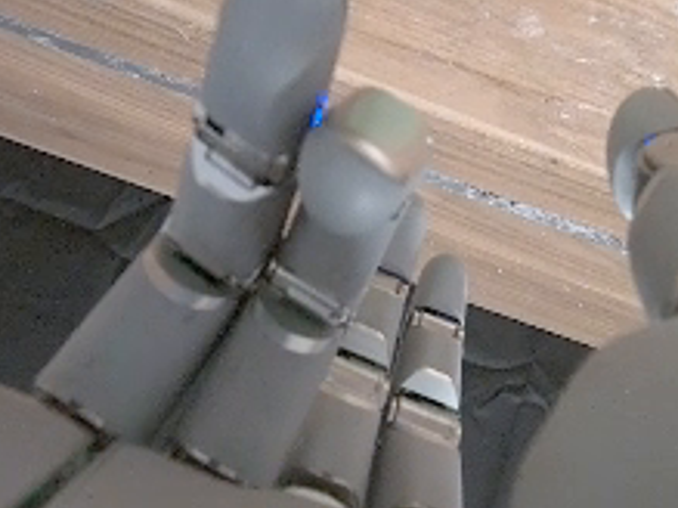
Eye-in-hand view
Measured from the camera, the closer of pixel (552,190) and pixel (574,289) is pixel (552,190).
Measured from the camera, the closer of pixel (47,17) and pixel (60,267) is pixel (47,17).
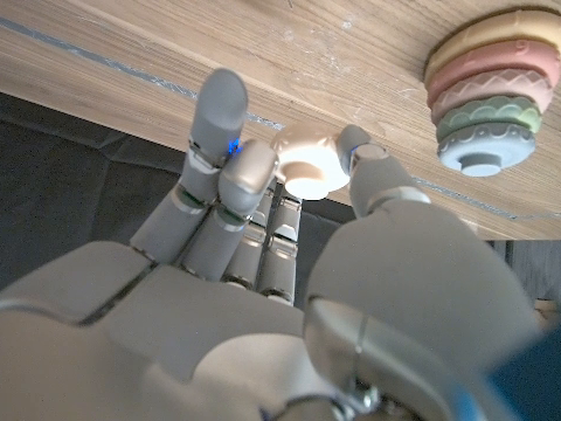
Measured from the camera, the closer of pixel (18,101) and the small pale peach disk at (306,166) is the small pale peach disk at (306,166).
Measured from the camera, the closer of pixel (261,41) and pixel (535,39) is pixel (535,39).
